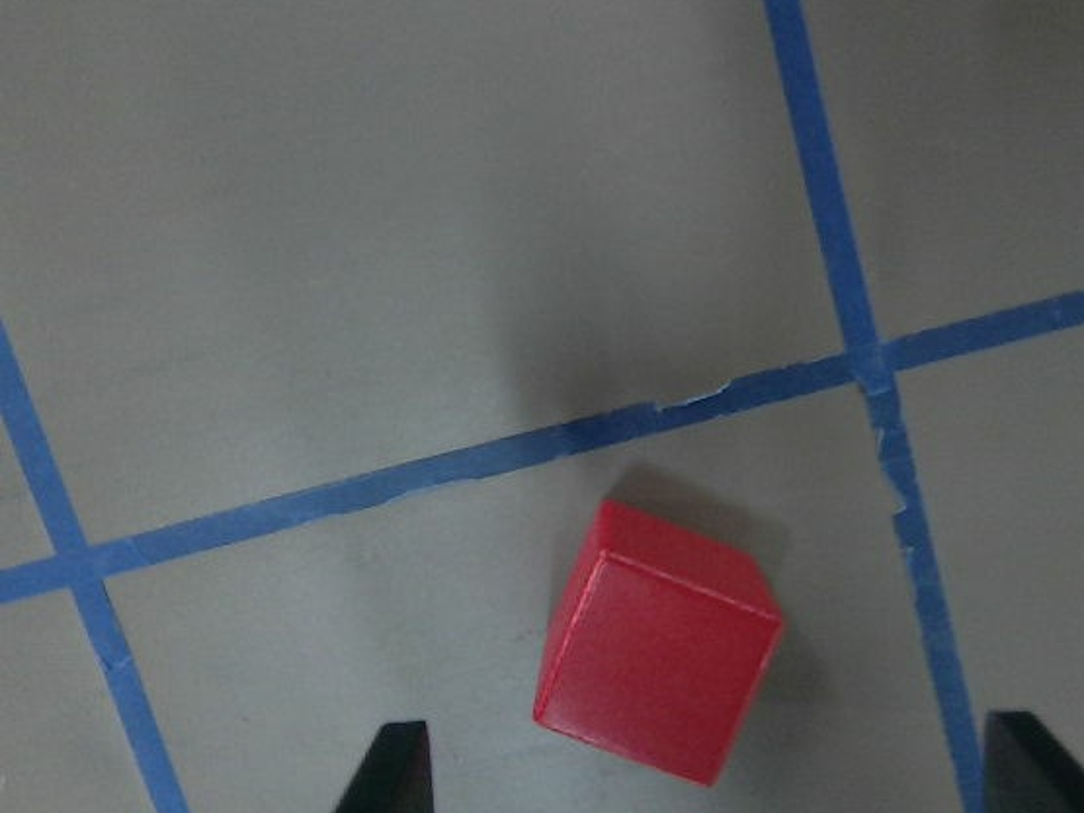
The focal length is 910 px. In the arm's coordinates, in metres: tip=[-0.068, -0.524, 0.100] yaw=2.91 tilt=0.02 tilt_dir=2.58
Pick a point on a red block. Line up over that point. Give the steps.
Red block: at (655, 645)
Spot straight below the gripper: (679, 623)
Gap right in the image ~ -0.006 m
Gap up in the image ~ -0.005 m
Image right, in the arm's axes = (cos(yaw), sin(yaw)) = (cos(2.91), sin(2.91)) = (-0.973, 0.230)
Image up, in the arm's axes = (-sin(yaw), cos(yaw)) = (-0.230, -0.973)
Move = gap right * image right + gap up * image up = -0.006 * (-0.973, 0.230) + (-0.005) * (-0.230, -0.973) = (0.007, 0.003) m
Target = tip + move = (-0.068, -0.524) + (0.007, 0.003) = (-0.061, -0.521) m
Length of the move = sqrt(0.007**2 + 0.003**2) = 0.008 m
Lined up to begin with (within 0.02 m)? 0.008 < 0.02, so yes
